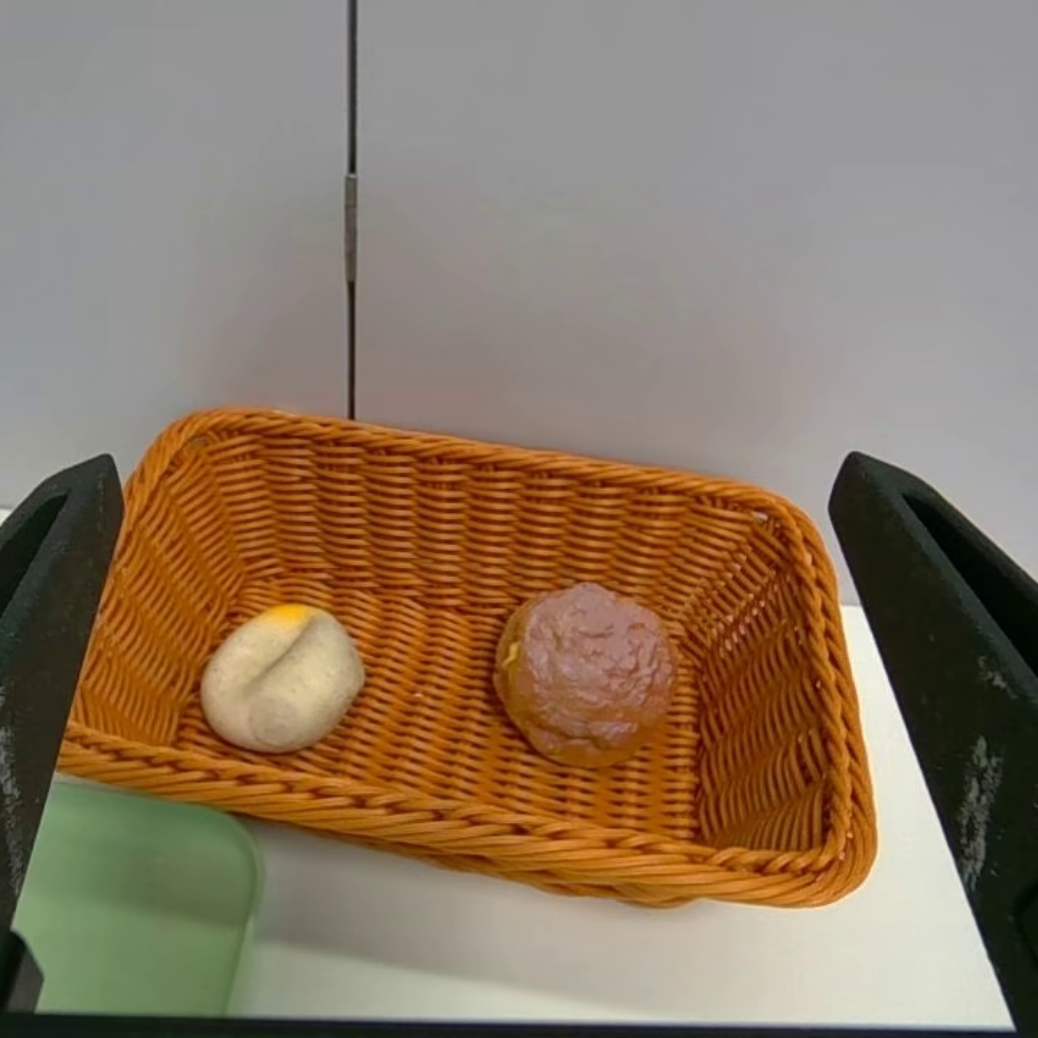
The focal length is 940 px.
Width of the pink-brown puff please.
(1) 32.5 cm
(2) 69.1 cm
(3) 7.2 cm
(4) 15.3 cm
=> (3)
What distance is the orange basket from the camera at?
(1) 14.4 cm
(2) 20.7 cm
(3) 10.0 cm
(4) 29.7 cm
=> (4)
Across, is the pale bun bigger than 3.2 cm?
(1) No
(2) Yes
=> (2)
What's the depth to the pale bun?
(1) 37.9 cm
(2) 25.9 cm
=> (1)
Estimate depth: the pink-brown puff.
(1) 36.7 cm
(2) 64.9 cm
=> (1)
